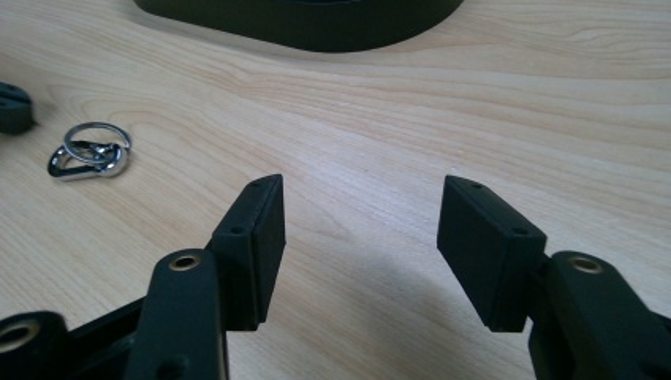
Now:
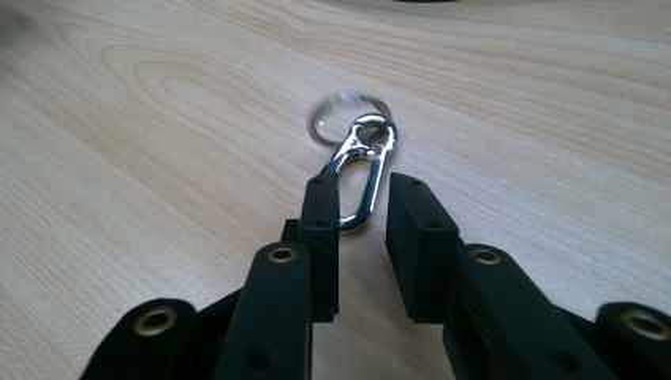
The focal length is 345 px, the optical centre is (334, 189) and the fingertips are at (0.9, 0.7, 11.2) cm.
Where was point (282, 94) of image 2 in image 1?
[224, 131]
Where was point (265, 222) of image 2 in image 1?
[200, 233]
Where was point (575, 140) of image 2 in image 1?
[453, 153]
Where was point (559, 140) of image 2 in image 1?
[441, 153]
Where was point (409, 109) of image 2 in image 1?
[323, 136]
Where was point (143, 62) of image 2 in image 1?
[115, 112]
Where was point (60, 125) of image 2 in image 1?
[42, 166]
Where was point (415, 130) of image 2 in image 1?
[326, 153]
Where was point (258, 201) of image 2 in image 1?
[197, 217]
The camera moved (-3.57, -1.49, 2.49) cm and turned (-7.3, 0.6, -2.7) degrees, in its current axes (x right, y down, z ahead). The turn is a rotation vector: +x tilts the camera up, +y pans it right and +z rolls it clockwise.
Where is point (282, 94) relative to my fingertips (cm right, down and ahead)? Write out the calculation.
Match in image 1: (224, 131)
Lens distortion: small
Corrected for the turn = (224, 131) rotated by (7.3, -0.6, 2.7) degrees = (220, 79)
Disparity in x = 220 − 282 = -62 px
Pixels from centre = 220 − 334 = -114 px
Depth = (focal length × move right − pixels from centre × move ahead) ÷ disparity = (345 × (-3.57) − (-114) × 2.49) ÷ (-62) = (-1231.65 − (-283.86)) ÷ (-62) = -947.79 ÷ (-62) = 15.3 cm
Right of the camera = (x − centre x) × depth ÷ focal length = (282 − 334) × 15.3 ÷ 345 = -2.3 cm
Down from the camera = (y − centre y) × depth ÷ focal length = (94 − 189) × 15.3 ÷ 345 = -4.2 cm
From the fingertips = (right, down, depth) − fingertips = (-2.3, -4.2, 15.3) − (0.9, 0.7, 11.2) = (-3.2, -4.9, 4.1) cm
Between the fingers? no
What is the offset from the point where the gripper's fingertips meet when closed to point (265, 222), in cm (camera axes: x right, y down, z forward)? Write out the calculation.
Match in image 1: (200, 233)
Lens distortion: small
Corrected for the turn = (200, 233) rotated by (7.3, -0.6, 2.7) degrees = (196, 183)
Disparity in x = 196 − 265 = -69 px
Pixels from centre = 196 − 334 = -138 px
Depth = (focal length × move right − pixels from centre × move ahead) ÷ disparity = (345 × (-3.57) − (-138) × 2.49) ÷ (-69) = (-1231.65 − (-343.62)) ÷ (-69) = -888.03 ÷ (-69) = 12.9 cm
Right of the camera = (x − centre x) × depth ÷ focal length = (265 − 334) × 12.9 ÷ 345 = -2.6 cm
Down from the camera = (y − centre y) × depth ÷ focal length = (222 − 189) × 12.9 ÷ 345 = 1.2 cm
From the fingertips = (right, down, depth) − fingertips = (-2.6, 1.2, 12.9) − (0.9, 0.7, 11.2) = (-3.5, 0.5, 1.7) cm
Between the fingers? maybe
